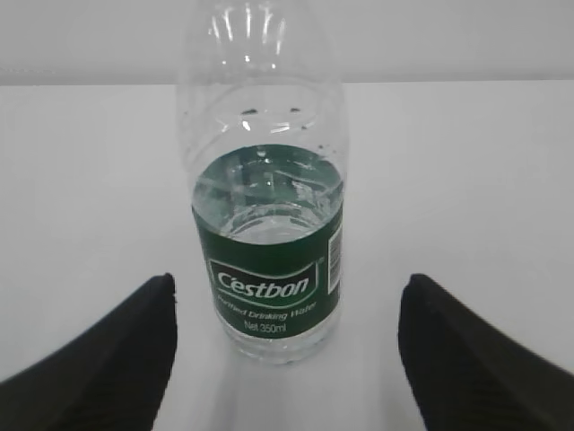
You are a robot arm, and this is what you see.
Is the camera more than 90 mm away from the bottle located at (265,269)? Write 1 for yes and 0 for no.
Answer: 1
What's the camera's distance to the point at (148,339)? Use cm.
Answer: 9.9 cm
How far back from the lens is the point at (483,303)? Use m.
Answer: 0.215 m
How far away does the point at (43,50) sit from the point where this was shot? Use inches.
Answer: 17.6 in
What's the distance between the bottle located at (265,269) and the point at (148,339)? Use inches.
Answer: 2.4 in
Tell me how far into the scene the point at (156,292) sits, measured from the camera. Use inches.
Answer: 4.1 in
